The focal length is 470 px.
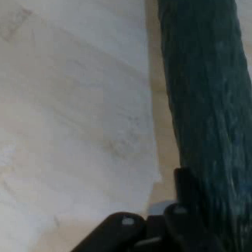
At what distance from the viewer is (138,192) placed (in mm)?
258

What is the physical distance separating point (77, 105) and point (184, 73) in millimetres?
106

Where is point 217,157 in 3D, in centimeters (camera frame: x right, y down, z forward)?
(3.2, 1.1, 16.6)

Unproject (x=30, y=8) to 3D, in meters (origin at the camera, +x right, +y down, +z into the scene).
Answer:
(-0.059, -0.073, 0.290)

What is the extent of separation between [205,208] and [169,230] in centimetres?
3.9

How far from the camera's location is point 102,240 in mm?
125

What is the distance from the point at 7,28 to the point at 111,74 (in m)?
0.071

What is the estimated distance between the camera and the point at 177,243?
4.61 inches

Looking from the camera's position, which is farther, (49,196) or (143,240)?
(49,196)

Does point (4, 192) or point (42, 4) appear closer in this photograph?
point (4, 192)

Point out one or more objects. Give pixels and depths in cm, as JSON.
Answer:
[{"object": "wooden cutting board", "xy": [24, 100], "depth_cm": 27.6}, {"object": "cucumber", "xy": [206, 77], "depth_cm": 17.4}]

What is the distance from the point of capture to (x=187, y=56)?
7.08 inches

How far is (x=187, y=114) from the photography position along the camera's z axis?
17.6 cm

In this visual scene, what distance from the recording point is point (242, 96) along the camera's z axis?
0.571 ft

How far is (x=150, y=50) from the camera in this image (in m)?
0.277

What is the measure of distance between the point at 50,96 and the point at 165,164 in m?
0.078

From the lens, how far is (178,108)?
0.592ft

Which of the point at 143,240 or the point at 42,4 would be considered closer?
the point at 143,240
